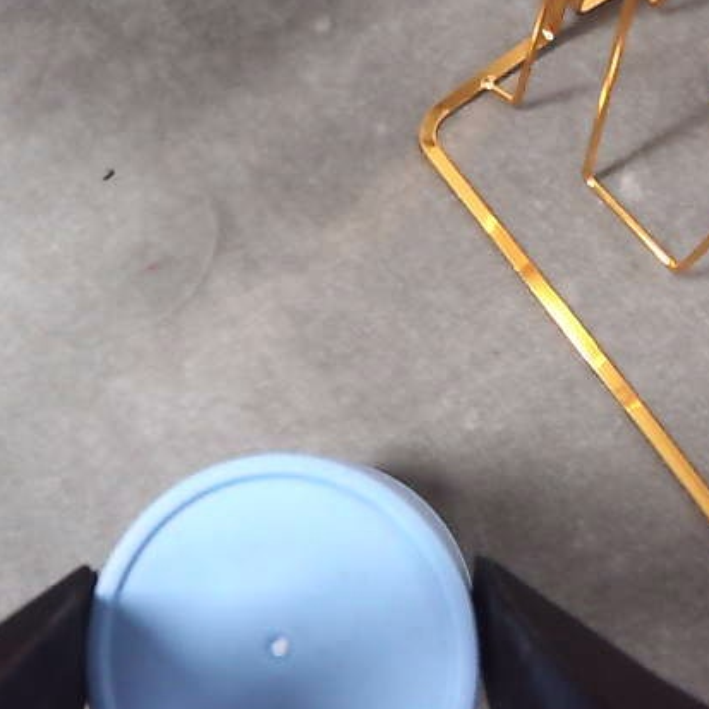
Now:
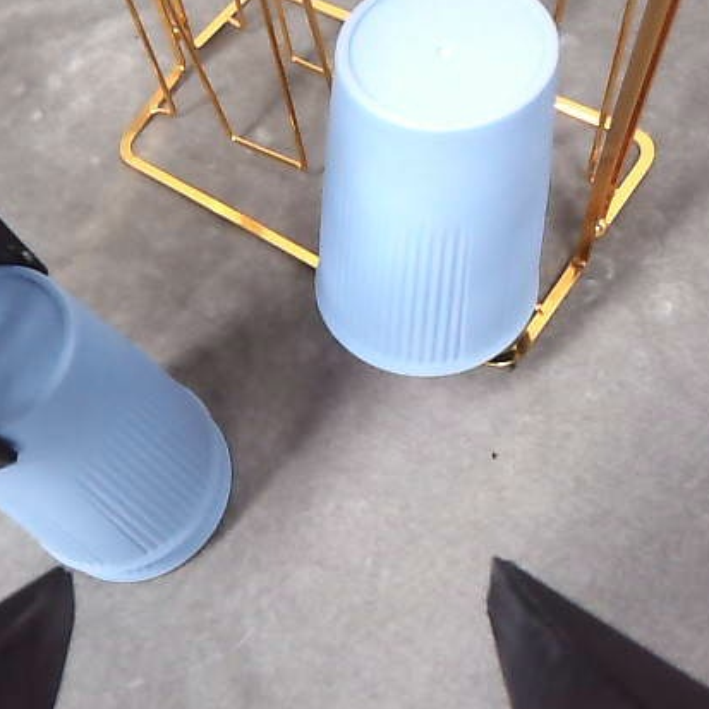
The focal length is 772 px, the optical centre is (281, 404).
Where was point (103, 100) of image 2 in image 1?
[420, 38]
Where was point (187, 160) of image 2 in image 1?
[508, 181]
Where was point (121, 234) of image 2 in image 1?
[383, 255]
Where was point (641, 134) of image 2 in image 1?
out of view
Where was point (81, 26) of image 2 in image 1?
out of view
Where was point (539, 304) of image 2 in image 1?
out of view
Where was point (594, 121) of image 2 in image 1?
out of view
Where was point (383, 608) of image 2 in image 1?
out of view
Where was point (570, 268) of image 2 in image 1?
out of view
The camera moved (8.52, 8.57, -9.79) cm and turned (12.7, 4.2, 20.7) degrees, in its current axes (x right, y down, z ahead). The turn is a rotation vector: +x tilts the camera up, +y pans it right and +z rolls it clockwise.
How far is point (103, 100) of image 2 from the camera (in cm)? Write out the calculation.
Same point in image 1: (420, 38)
Lens distortion: small
With the camera's turn undone = (420, 38) rotated by (-12.7, -4.2, -20.7) degrees = (257, 215)
Parallax in x = 257 - 103 = 154 px
Pixels from centre = 257 - 281 = -24 px
Depth = (focal length * move right - pixels from centre * move ahead) / parallax = (772 * 8.52 - (-24) * (-9.79)) / 154 = (6577.44 - 234.96) / 154 = 6342.48 / 154 = 41.2 cm
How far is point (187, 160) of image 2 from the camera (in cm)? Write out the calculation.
Same point in image 1: (508, 181)
Lens distortion: small
With the camera's turn undone = (508, 181) rotated by (-12.7, -4.2, -20.7) degrees = (382, 305)
Parallax in x = 382 - 187 = 195 px
Pixels from centre = 382 - 281 = 101 px
Depth = (focal length * move right - pixels from centre * move ahead) / parallax = (772 * 8.52 - 101 * (-9.79)) / 195 = (6577.44 - (-988.79)) / 195 = 7566.23 / 195 = 38.8 cm
